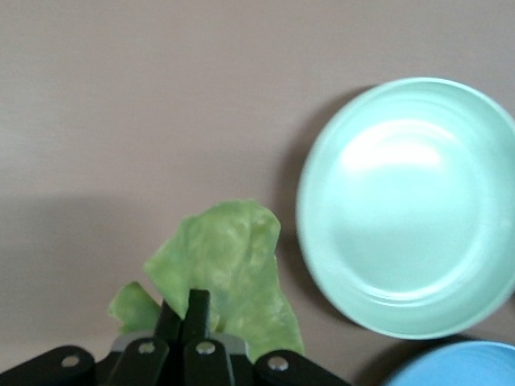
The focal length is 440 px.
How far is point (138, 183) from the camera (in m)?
0.32
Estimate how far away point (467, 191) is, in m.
0.35
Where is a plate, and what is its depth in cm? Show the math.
Position in the image: (422, 187)
Edge pixels: (402, 336), (434, 78)
Size in pixels = √((434 − 402)² + (336 − 78)²) = 260 px
Real size ≈ 19.5 cm
Depth = focal length × real size / size in pixels = 440 × 19.5 / 260 = 33.0 cm
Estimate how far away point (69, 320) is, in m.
0.31
